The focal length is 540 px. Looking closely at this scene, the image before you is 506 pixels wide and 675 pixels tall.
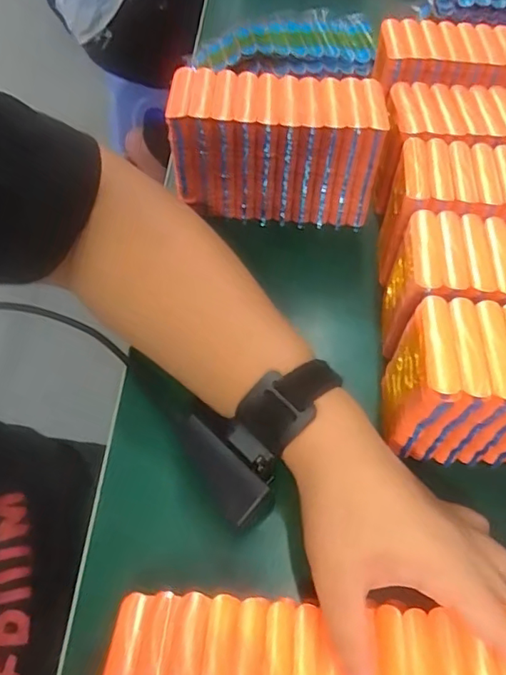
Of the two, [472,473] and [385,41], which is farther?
[385,41]

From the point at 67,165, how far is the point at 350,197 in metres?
0.213

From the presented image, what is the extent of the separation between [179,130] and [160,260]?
10.9 cm

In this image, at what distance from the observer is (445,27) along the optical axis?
45.4cm

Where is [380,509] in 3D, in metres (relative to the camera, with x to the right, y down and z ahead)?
(0.064, 0.086, 0.261)

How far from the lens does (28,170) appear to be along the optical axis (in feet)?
1.041

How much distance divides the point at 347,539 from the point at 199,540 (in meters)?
0.110

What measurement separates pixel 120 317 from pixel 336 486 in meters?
0.188

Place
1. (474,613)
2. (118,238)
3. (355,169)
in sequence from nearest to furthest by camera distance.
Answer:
(474,613) < (118,238) < (355,169)

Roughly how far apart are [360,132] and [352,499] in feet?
0.834

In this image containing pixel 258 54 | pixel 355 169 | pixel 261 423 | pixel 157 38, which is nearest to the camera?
pixel 261 423

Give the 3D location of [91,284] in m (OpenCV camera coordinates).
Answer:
(-0.108, -0.035, 0.379)

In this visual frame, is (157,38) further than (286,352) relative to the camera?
Yes

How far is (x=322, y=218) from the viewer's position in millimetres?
454

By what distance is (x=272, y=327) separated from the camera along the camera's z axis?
0.333 meters

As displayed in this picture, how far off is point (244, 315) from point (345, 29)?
1.240 ft

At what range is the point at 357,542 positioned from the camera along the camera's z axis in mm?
260

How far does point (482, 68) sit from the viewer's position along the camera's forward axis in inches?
16.84

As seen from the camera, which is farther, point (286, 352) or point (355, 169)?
point (355, 169)

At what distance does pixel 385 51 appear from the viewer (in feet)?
1.453

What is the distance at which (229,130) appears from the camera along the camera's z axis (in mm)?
393

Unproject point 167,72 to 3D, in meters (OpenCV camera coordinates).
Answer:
(-0.144, -0.455, 0.965)

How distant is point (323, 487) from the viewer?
0.910ft
